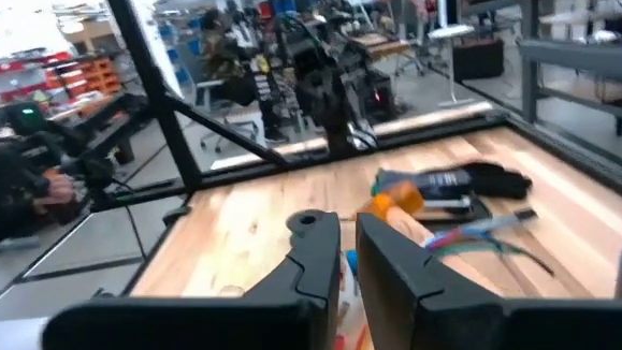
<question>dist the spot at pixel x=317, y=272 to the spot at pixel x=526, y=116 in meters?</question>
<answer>2.57 m</answer>
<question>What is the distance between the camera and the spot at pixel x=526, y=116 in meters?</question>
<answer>2.20 m</answer>
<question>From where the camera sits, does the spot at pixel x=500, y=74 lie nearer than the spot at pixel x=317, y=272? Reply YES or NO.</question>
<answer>NO</answer>
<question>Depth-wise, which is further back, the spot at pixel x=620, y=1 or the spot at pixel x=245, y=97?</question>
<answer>The spot at pixel x=245, y=97</answer>
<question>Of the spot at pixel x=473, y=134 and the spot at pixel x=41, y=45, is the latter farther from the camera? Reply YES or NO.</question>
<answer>YES</answer>
